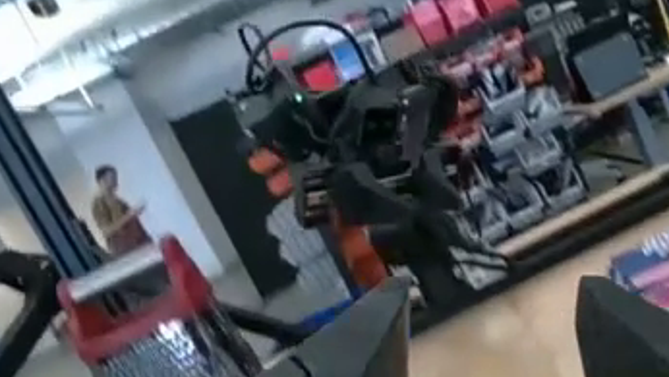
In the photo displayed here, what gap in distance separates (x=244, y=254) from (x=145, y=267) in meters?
3.68

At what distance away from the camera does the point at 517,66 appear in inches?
76.21

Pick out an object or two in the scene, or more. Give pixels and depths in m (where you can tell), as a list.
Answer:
- red-framed grater [128, 329]: 0.572 m
- person [109, 202]

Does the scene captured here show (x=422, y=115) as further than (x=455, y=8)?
No

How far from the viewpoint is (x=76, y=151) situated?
4299mm

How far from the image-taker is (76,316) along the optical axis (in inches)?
23.34

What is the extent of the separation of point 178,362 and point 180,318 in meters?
0.04

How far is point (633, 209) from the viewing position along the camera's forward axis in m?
0.69

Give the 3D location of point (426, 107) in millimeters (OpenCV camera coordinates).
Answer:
(91, -79, 605)

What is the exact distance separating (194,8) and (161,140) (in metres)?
0.87

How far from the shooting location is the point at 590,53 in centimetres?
184.2

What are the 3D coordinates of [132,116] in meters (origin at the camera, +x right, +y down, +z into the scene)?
(-1.278, -0.463, 4.282)

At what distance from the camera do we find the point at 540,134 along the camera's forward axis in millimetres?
1969

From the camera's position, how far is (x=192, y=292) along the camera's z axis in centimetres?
58.2

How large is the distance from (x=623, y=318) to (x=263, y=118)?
547mm

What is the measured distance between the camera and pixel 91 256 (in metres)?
0.74

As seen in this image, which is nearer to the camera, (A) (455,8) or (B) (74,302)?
(B) (74,302)

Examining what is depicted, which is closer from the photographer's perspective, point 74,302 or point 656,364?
point 656,364
